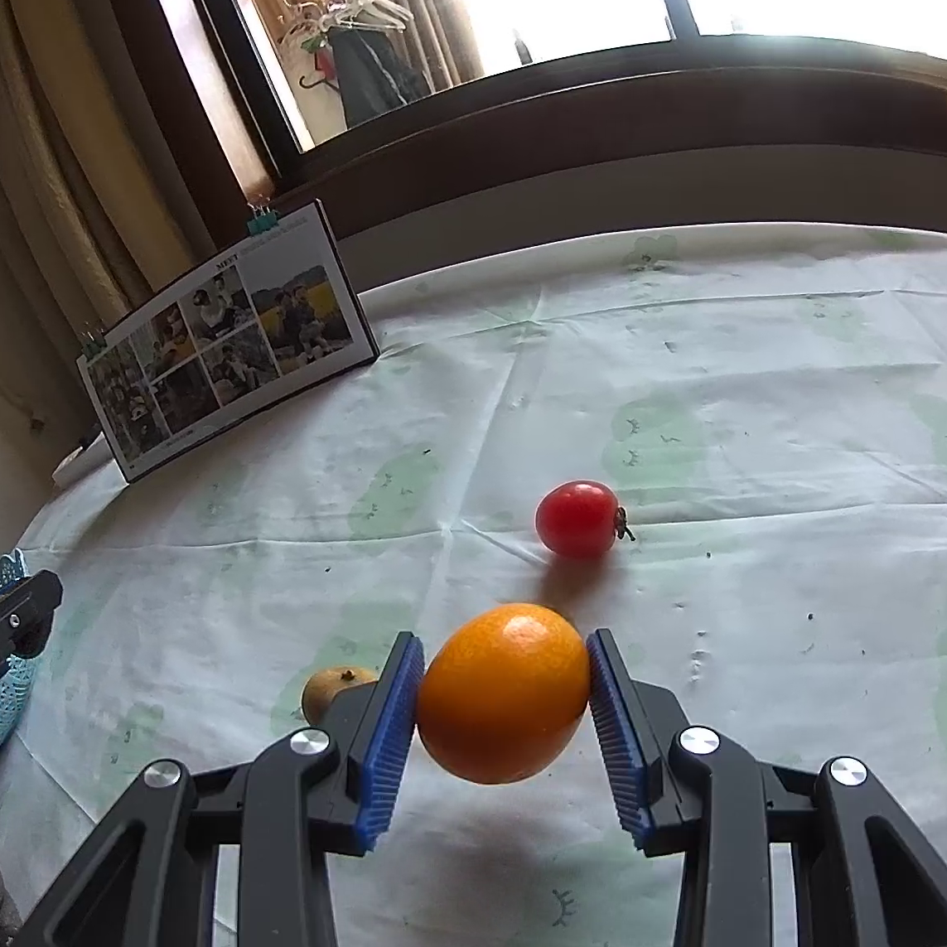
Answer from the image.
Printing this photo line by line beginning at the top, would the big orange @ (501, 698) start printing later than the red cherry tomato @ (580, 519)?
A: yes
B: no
A

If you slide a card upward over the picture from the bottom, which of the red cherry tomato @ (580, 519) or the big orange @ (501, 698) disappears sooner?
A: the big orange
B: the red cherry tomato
A

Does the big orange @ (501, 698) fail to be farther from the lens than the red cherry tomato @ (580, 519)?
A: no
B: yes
B

